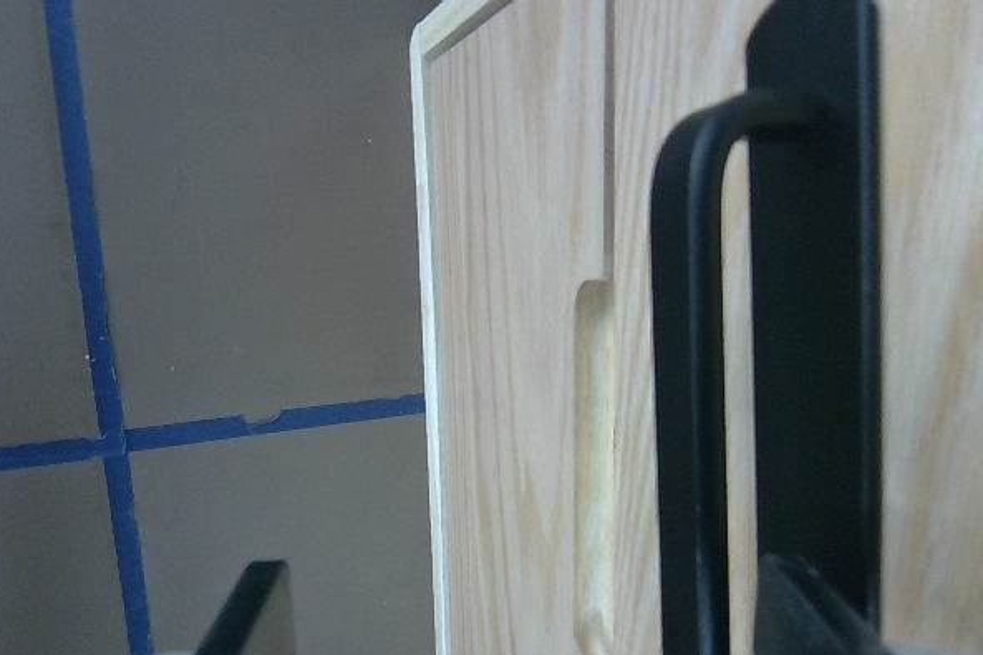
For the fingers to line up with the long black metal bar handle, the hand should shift 27 millimeters to the right.
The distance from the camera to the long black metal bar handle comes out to 135 millimeters.
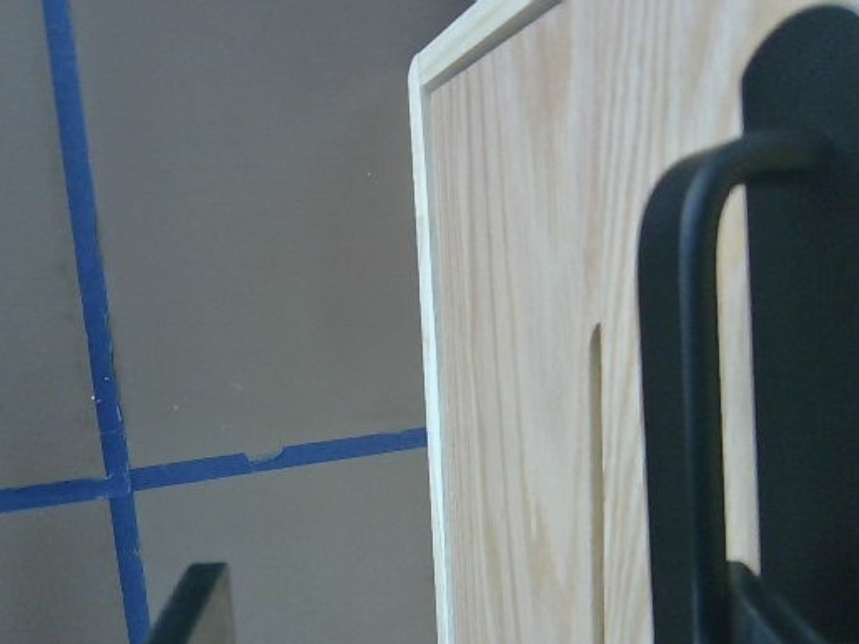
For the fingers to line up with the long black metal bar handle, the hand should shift 36 millimeters to the right.
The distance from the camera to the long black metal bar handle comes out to 134 millimeters.
